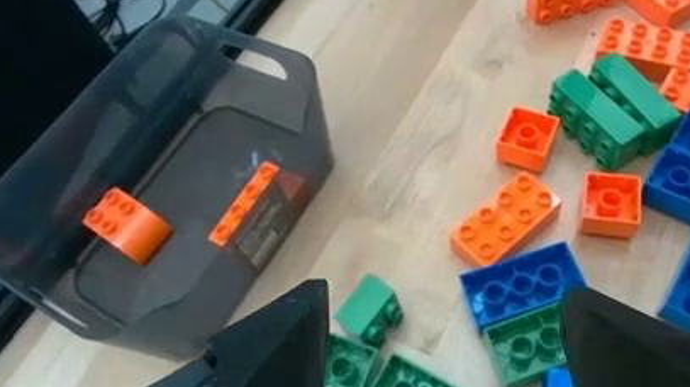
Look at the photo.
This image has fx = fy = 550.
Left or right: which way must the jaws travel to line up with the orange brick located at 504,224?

Going by the photo, right.

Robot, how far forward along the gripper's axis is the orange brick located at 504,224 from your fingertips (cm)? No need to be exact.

Something like 21 centimeters.

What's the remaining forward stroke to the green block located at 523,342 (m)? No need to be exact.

Around 0.17 meters to go.

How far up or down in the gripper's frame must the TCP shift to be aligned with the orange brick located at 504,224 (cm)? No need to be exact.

In the end effector's frame, the vertical correction needed to align with the orange brick located at 504,224 is 6 centimeters down.

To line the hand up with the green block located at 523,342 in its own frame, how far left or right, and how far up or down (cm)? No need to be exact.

The in-plane displacement from the gripper axis to the green block located at 523,342 amounts to 6 centimeters to the right and 11 centimeters down.

